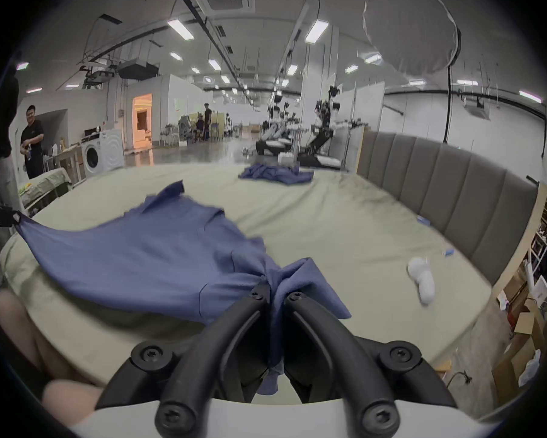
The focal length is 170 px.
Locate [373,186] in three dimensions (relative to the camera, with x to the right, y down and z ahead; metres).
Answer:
(0.579, -0.187, 0.881)

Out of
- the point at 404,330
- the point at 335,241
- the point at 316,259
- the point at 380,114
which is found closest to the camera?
the point at 404,330

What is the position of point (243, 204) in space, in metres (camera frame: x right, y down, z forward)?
(-0.095, -0.046, 0.541)

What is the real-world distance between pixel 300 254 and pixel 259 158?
3.621m

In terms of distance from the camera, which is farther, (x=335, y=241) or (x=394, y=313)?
(x=335, y=241)

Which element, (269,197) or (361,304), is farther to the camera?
(269,197)

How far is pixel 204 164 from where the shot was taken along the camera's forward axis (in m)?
0.987

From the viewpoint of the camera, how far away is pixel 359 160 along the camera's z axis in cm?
109.4

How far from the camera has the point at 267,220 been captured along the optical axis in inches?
18.35

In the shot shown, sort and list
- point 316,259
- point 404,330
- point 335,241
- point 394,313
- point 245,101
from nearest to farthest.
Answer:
1. point 404,330
2. point 394,313
3. point 316,259
4. point 335,241
5. point 245,101

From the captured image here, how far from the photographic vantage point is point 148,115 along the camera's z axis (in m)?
5.149

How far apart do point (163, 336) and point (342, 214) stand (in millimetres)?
558

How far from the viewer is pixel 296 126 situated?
11.995 ft

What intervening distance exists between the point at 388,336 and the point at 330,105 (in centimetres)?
272.2

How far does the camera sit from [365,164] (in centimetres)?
102.9

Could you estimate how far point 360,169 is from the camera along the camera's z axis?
1090mm

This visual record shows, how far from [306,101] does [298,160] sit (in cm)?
417.6

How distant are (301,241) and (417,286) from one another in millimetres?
295

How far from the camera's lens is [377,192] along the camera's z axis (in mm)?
787

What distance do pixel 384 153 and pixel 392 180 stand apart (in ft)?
0.591

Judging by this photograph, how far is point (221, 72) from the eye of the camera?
219.95 inches

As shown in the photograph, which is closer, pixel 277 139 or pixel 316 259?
pixel 316 259

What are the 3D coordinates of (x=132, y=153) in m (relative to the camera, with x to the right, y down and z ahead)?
(-4.866, -2.225, 4.355)
